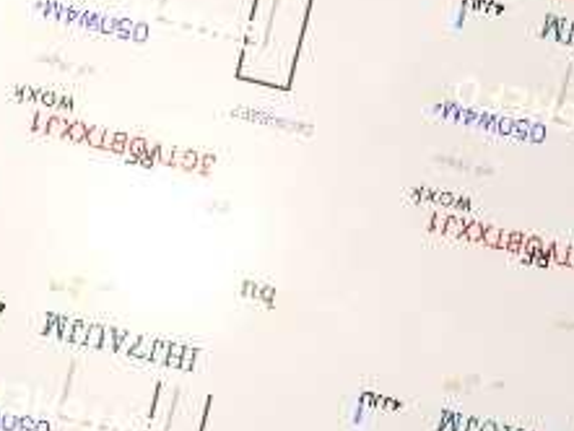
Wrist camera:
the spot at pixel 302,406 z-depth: 29.3 centimetres
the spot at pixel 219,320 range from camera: 28.9 centimetres
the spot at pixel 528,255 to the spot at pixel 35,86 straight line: 15.4 centimetres
